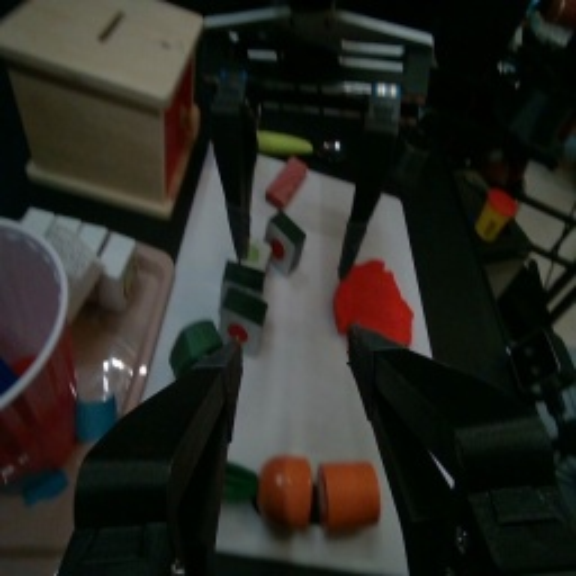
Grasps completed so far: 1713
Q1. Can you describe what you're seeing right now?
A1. I see a dim tabletop with toy food pieces on a white board between dark gripper fingers, with a wooden box and a plastic cup off to the left.

Q2. Could you tell me how far apart the spot at pixel [302, 372] and the spot at pixel [511, 129] really are?
A2. The distance separating the spot at pixel [302, 372] and the spot at pixel [511, 129] is roughly 0.666 meters.

Q3. Measure the straight-line distance from the spot at pixel [102, 286] to the white board at [307, 383].
A3. The estimated distance from the white board at [307, 383] to the spot at pixel [102, 286] is 0.182 meters.

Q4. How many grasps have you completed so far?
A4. I have completed 1713 grasps so far.

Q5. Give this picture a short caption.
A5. Toy food under a robot gripper

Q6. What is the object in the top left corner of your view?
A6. It is a light wooden box with a slot in its top.

Q7. Give the depth of the spot at pixel [75, 208] relative to the camera.
A7. The z-distance from the camera to the spot at pixel [75, 208] is 0.351 meters.

